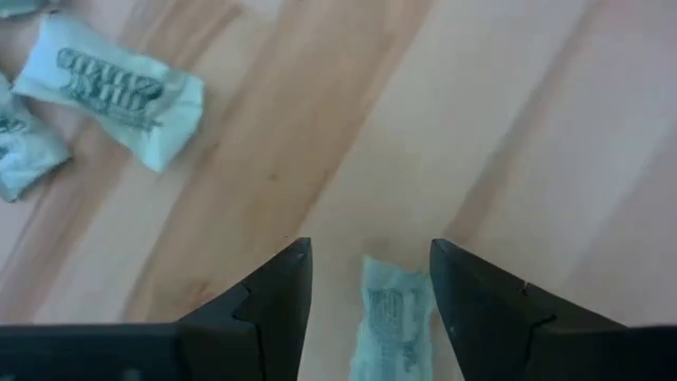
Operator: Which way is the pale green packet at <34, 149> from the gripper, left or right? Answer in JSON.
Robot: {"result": "left"}
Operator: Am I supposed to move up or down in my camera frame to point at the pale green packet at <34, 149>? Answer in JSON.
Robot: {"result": "up"}
